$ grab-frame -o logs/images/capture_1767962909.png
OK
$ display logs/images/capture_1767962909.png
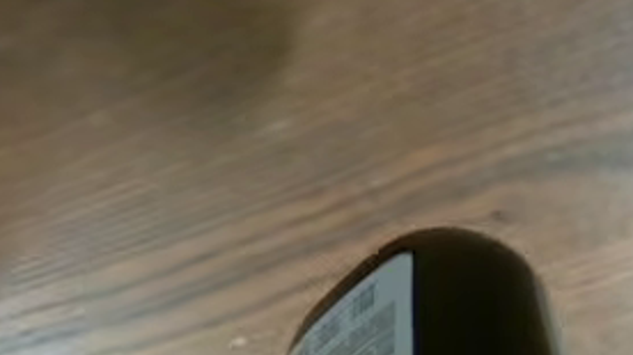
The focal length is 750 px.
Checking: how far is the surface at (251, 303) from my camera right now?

That's 21.5 cm.

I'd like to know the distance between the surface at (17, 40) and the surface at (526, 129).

Best guess: 13.0 cm.

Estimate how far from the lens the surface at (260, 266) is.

I'd say 21.0 cm.

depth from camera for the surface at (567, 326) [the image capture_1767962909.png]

It's 20.3 cm away.

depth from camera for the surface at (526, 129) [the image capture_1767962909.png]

Approximately 18.4 cm.

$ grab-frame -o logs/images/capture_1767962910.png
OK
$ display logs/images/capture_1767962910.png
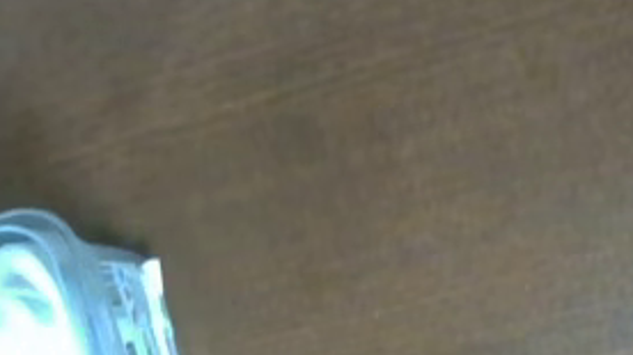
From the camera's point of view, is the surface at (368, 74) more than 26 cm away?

Yes.

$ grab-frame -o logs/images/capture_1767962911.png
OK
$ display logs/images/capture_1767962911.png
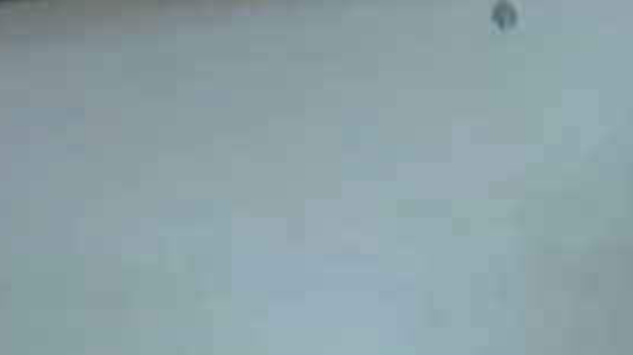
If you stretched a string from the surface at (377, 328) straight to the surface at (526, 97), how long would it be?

~23.3 cm

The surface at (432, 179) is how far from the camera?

Depth: 58.8 cm.

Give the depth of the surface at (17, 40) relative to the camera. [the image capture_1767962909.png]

The depth is 19.5 cm.

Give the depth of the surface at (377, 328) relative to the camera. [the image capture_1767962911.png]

Close to 63.6 cm.

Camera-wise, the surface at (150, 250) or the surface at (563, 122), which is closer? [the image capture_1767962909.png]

That's the surface at (563, 122).

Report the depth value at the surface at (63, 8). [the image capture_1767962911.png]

Estimated at 62.0 cm.

